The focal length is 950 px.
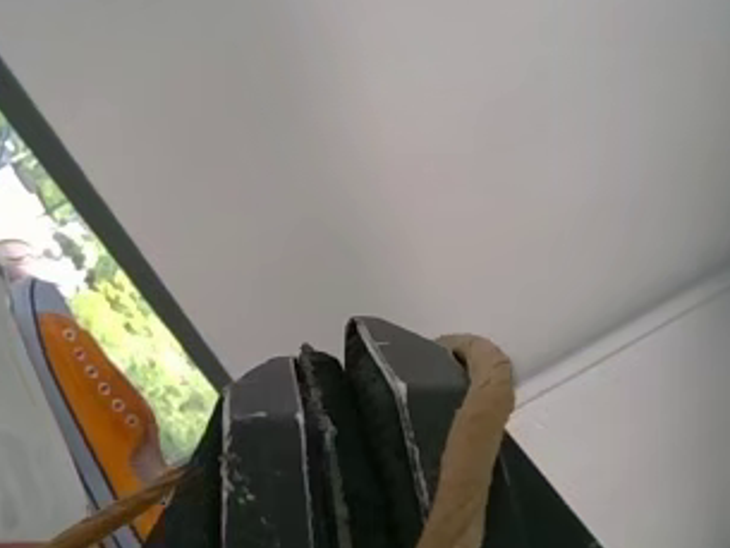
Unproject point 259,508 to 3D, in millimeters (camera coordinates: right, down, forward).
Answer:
(-7, 16, 65)

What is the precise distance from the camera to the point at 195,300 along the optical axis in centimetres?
111.3

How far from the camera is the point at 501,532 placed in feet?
0.205

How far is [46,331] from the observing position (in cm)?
76.6

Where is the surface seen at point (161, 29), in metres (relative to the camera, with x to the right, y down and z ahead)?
(-0.186, -0.224, 0.860)

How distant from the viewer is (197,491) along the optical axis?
70 mm

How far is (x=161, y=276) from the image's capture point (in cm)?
105.4

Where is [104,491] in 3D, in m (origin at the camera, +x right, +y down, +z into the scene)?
(-0.203, 0.171, 0.717)

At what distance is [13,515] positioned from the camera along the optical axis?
50.1 centimetres

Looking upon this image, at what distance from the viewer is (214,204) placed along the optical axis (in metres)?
1.024

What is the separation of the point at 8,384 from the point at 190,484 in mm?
567

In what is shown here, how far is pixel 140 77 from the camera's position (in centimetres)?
88.2

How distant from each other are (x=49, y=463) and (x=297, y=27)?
510 mm

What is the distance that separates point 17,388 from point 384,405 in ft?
1.918

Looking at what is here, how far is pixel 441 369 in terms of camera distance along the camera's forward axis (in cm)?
7.7
